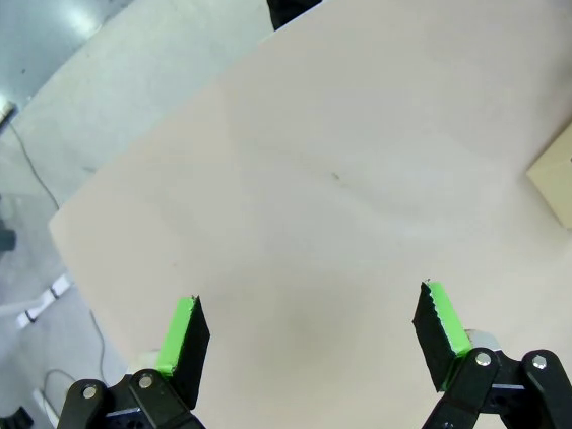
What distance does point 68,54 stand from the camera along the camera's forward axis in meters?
1.507

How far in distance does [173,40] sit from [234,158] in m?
1.321

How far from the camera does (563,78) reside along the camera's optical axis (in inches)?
13.40

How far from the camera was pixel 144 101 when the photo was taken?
1.430 metres

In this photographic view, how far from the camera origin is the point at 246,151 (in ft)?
1.270

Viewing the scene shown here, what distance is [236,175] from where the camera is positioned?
387mm

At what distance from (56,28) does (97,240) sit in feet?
6.004

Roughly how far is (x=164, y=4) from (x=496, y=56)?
1.565m

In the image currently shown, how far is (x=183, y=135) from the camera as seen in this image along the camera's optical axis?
1.306 feet

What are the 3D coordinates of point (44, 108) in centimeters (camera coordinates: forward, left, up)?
(151.1, 120.9, 52.4)

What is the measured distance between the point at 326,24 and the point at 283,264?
273mm

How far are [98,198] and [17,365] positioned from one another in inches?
71.05

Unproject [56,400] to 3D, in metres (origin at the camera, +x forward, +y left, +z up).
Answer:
(1.427, 1.150, -0.932)

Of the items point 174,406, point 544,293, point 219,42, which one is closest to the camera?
point 174,406

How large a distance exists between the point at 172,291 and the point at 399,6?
1.379ft

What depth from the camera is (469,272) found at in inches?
13.69

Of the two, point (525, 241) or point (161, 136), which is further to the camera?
point (161, 136)

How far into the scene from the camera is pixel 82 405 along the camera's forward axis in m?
0.081

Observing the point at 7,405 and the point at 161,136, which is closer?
the point at 161,136

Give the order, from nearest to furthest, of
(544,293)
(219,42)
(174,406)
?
(174,406)
(544,293)
(219,42)

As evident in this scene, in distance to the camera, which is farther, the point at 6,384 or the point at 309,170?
the point at 6,384

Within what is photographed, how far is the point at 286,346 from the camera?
369mm

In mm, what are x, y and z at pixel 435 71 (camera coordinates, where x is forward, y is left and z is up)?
(364, -165, 157)
